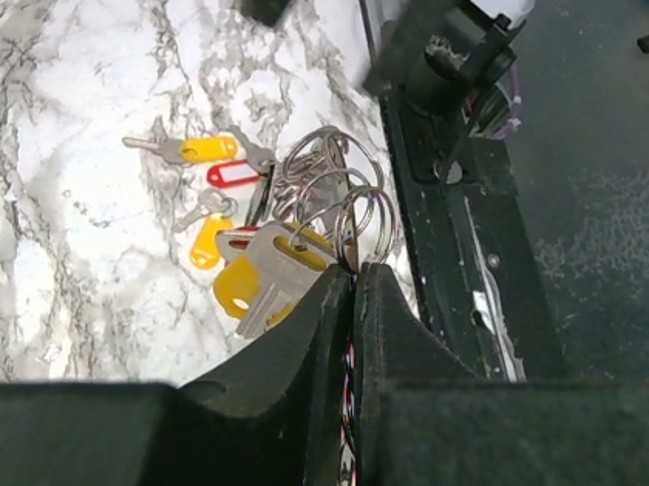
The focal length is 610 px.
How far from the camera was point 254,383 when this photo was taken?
80 millimetres

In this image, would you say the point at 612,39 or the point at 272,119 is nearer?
the point at 272,119

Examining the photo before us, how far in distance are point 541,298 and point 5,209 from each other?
1.468 ft

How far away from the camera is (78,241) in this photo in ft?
1.520

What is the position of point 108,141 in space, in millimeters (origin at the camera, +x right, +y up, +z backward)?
(-173, 83, -503)

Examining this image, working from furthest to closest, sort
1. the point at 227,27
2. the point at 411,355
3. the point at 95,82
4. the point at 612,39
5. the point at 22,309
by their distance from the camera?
the point at 612,39
the point at 227,27
the point at 95,82
the point at 22,309
the point at 411,355

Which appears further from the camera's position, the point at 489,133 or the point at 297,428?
the point at 489,133

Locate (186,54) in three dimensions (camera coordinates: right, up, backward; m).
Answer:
(-0.126, 0.173, -0.559)

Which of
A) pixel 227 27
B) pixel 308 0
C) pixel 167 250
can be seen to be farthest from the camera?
pixel 308 0

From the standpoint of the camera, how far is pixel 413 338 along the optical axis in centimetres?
9.5

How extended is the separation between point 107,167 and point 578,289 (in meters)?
0.434

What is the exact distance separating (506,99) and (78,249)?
1.480ft

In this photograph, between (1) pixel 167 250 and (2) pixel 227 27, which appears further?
(2) pixel 227 27

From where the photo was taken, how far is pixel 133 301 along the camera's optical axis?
45.5 cm

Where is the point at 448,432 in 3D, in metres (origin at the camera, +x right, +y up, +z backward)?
(0.007, -0.010, -0.032)

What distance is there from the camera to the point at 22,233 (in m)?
0.455

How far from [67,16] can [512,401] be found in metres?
0.598

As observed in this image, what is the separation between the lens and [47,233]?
1.507 feet

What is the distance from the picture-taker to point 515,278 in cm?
55.2

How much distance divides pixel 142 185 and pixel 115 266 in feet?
0.232

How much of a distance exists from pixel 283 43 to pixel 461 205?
23.7 cm

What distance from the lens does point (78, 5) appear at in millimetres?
550

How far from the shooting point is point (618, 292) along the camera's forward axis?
57.9 cm
